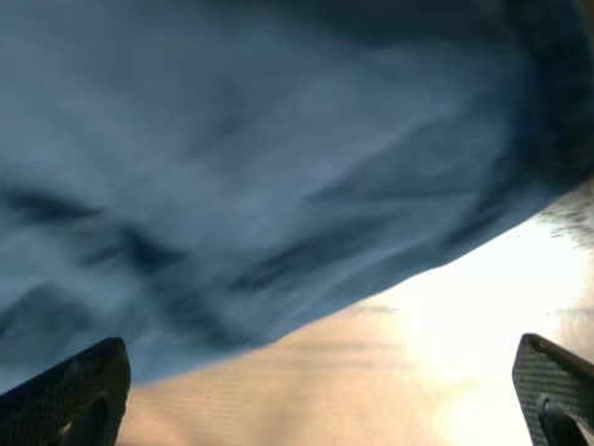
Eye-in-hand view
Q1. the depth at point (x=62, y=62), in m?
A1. The depth is 0.127 m.

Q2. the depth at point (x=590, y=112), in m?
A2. The depth is 0.080 m.

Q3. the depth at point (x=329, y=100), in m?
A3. The depth is 0.101 m.

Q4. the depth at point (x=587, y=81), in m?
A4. The depth is 0.078 m.

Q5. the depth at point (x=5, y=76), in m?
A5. The depth is 0.138 m.

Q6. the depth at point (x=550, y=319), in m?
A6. The depth is 0.110 m.

